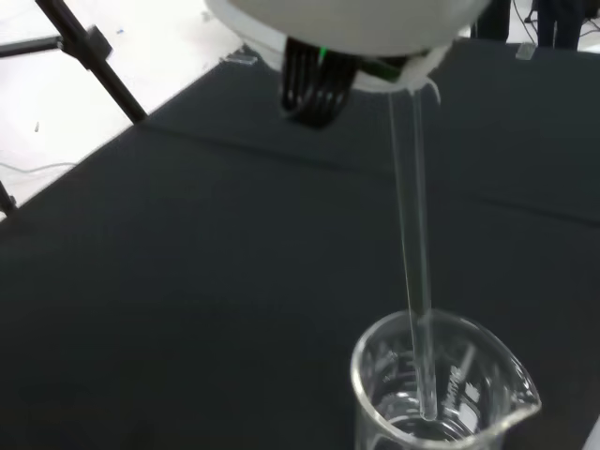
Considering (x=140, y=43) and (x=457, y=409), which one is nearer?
(x=457, y=409)

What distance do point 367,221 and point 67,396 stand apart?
0.25 meters

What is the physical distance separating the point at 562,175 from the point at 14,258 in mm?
454

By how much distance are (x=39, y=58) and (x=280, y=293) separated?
2631mm

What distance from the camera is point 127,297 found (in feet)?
1.35

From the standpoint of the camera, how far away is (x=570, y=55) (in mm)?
677

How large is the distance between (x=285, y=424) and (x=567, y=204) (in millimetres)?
291

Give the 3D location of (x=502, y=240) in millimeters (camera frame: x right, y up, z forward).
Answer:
(151, -11, 435)

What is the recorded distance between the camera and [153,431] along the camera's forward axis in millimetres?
327

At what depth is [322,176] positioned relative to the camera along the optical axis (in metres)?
0.51

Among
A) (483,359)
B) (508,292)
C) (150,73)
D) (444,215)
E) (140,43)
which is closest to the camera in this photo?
(483,359)

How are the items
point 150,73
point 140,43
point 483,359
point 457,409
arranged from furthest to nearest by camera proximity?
point 140,43 > point 150,73 > point 457,409 > point 483,359

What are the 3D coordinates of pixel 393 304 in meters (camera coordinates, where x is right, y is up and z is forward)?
(0.062, -0.054, 0.391)

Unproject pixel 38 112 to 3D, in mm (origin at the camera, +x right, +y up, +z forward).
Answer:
(-1012, 438, 2220)

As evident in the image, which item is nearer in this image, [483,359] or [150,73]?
[483,359]

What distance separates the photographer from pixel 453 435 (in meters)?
0.30

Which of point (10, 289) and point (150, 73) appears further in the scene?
point (150, 73)

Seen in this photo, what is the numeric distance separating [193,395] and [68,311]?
122 mm

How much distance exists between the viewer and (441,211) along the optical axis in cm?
46.6

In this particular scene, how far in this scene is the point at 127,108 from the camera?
0.62m

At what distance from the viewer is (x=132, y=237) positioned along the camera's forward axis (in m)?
0.46

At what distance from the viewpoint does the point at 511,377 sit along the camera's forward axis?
23.8 cm

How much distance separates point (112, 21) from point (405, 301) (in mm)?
2874
